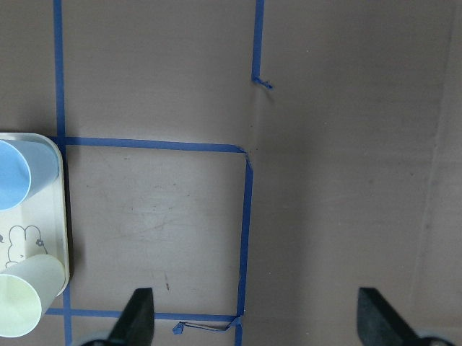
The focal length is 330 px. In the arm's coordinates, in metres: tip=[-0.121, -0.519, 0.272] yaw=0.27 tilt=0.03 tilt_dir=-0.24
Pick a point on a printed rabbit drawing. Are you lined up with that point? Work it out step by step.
Printed rabbit drawing: at (26, 243)
Spot straight below the gripper: (238, 191)
Error right in the image ≈ -0.287 m
Error up in the image ≈ -0.066 m
Image right, in the arm's axes = (cos(yaw), sin(yaw)) = (cos(0.27), sin(0.27)) = (0.964, 0.267)
Image up, in the arm's axes = (-sin(yaw), cos(yaw)) = (-0.267, 0.964)
Move = error right × image right + error up × image up = -0.287 × (0.964, 0.267) + (-0.066) × (-0.267, 0.964) = (-0.259, -0.140) m
Goal = tip + move = (-0.121, -0.519) + (-0.259, -0.140) = (-0.380, -0.659) m
Distance to move = √((-0.259)² + (-0.140)²) = 0.294 m
Lined up (within 0.02 m)? 0.294 ≥ 0.02, so no
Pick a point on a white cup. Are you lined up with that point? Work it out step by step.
White cup: at (31, 284)
Spot straight below the gripper: (238, 191)
Error right in the image ≈ -0.236 m
Error up in the image ≈ -0.087 m
Image right, in the arm's axes = (cos(yaw), sin(yaw)) = (cos(0.27), sin(0.27)) = (0.964, 0.267)
Image up, in the arm's axes = (-sin(yaw), cos(yaw)) = (-0.267, 0.964)
Move = error right × image right + error up × image up = -0.236 × (0.964, 0.267) + (-0.087) × (-0.267, 0.964) = (-0.204, -0.147) m
Goal = tip + move = (-0.121, -0.519) + (-0.204, -0.147) = (-0.325, -0.666) m
Distance to move = √((-0.204)² + (-0.147)²) = 0.251 m
Lined up (within 0.02 m)? 0.251 ≥ 0.02, so no
